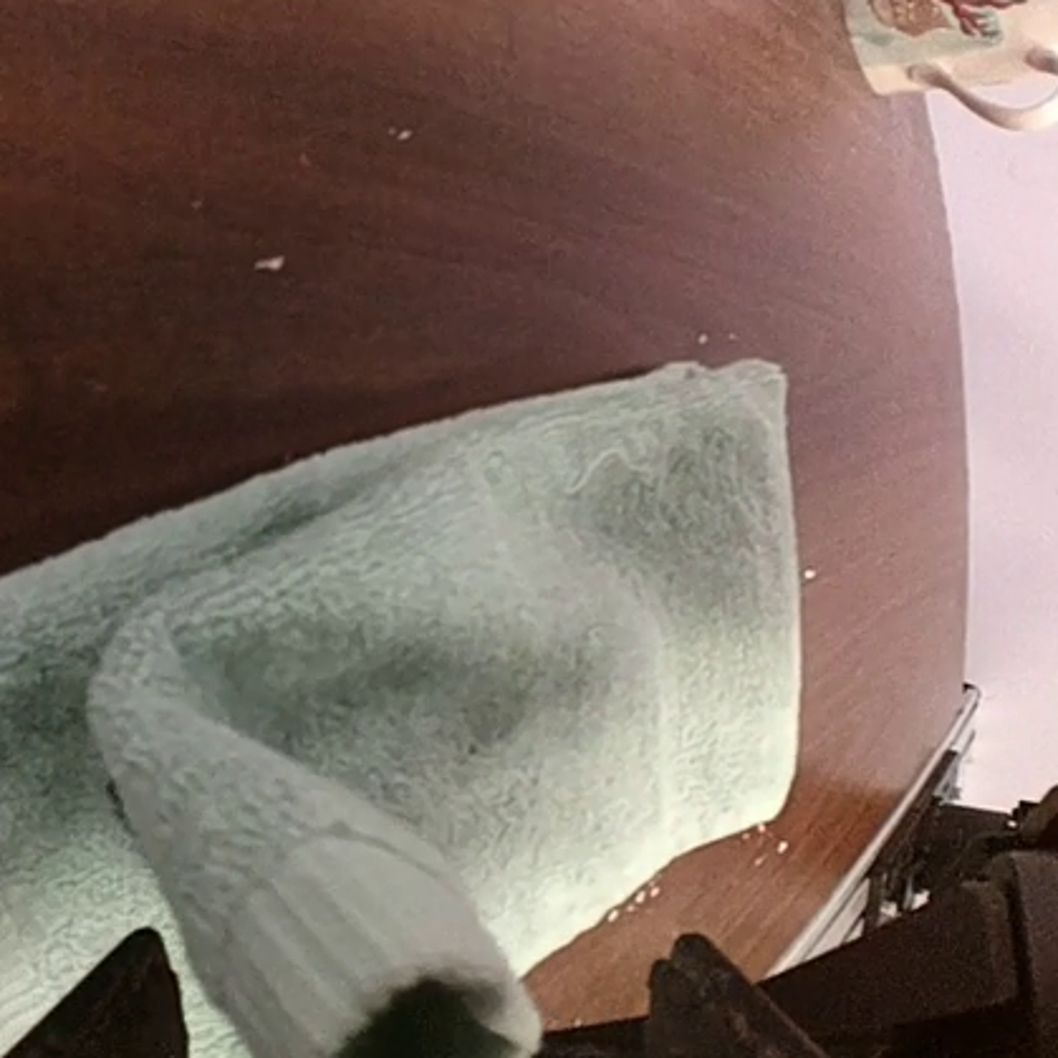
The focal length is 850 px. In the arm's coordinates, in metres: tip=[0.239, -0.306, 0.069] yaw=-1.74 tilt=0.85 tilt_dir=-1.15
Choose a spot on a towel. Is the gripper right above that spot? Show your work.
Towel: pixel (390, 705)
Going straight down, the gripper lands at: (174, 843)
Error right in the image ≈ 0.031 m
Error up in the image ≈ 0.026 m
Image right, in the arm's axes = (cos(yaw), sin(yaw)) = (cos(-1.74), sin(-1.74)) = (-0.168, -0.986)
Image up, in the arm's axes = (-sin(yaw), cos(yaw)) = (0.986, -0.168)
Move = error right × image right + error up × image up = 0.031 × (-0.168, -0.986) + 0.026 × (0.986, -0.168) = (0.020, -0.035) m
Target = tip + move = (0.239, -0.306) + (0.020, -0.035) = (0.259, -0.341) m
Distance to move = √(0.020² + (-0.035)²) = 0.040 m
Lined up (within 0.02 m)? 0.040 ≥ 0.02, so no
